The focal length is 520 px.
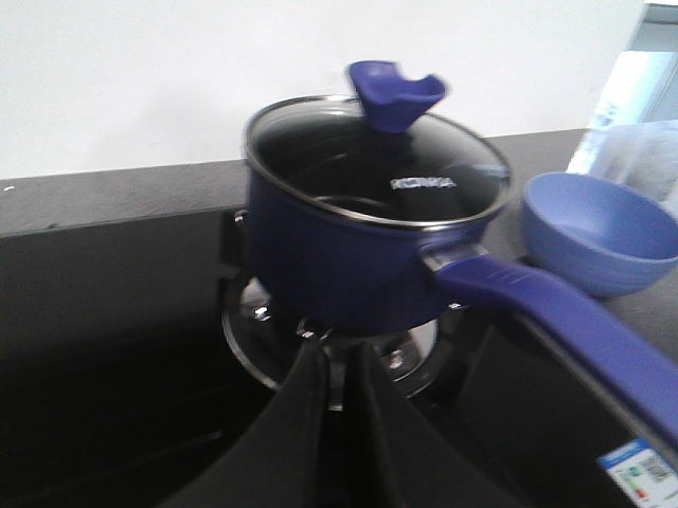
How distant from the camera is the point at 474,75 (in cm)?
68.1

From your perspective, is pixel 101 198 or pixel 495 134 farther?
pixel 495 134

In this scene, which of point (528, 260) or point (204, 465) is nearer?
point (204, 465)

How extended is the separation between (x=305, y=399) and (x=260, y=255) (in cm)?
25.1

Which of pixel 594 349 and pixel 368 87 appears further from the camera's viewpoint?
pixel 368 87

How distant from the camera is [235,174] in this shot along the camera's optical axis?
572mm

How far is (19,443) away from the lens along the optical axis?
0.977 ft

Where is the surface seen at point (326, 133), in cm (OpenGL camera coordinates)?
(-0.8, 6.3, -33.0)

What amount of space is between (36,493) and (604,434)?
351 mm

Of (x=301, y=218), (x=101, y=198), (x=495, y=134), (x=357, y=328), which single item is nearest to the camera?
(x=301, y=218)

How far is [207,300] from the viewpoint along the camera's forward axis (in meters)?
0.412

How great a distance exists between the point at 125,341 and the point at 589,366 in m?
0.298

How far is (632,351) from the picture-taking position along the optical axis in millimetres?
199

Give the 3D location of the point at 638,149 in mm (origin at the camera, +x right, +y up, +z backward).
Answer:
(454, 127, -802)

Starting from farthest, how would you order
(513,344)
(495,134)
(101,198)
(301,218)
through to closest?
(495,134)
(101,198)
(513,344)
(301,218)

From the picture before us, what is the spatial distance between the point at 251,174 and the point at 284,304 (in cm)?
8.3

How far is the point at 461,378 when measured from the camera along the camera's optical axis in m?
0.374

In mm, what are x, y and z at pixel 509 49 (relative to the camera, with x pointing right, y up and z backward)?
(219, 238, -681)

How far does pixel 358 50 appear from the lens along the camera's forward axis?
58.5 cm

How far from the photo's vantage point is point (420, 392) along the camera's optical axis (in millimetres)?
355

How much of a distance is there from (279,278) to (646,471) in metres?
0.268

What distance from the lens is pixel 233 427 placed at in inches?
12.89

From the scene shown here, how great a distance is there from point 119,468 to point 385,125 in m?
0.246
